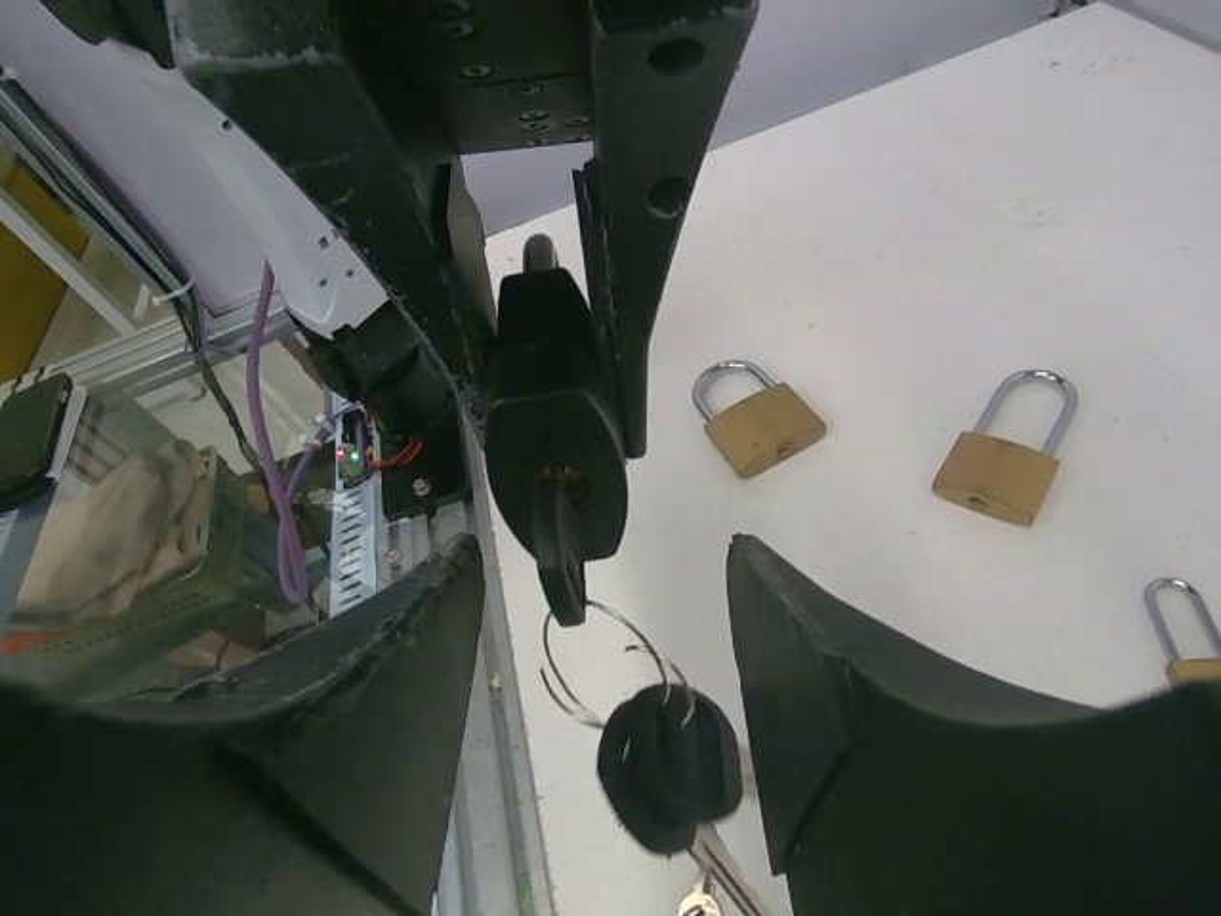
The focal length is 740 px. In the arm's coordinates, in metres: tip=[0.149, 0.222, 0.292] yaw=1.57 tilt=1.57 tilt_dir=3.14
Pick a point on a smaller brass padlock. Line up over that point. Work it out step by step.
Smaller brass padlock: pixel (1176, 666)
Going straight down, the gripper lands at: (764, 856)
Error right in the picture ≈ 0.206 m
Error up in the picture ≈ 0.068 m
Picture right, in the arm's axes = (cos(yaw), sin(yaw)) = (cos(1.57), sin(1.57)) = (0.001, 1.000)
Picture up, in the arm's axes = (-sin(yaw), cos(yaw)) = (-1.000, 0.001)
Move = error right × picture right + error up × picture up = 0.206 × (0.001, 1.000) + 0.068 × (-1.000, 0.001) = (-0.068, 0.206) m
Target = tip + move = (0.149, 0.222) + (-0.068, 0.206) = (0.081, 0.428) m
Distance to move = √((-0.068)² + 0.206²) = 0.217 m
Lined up to begin with (within 0.02 m)? 0.217 ≥ 0.02, so no
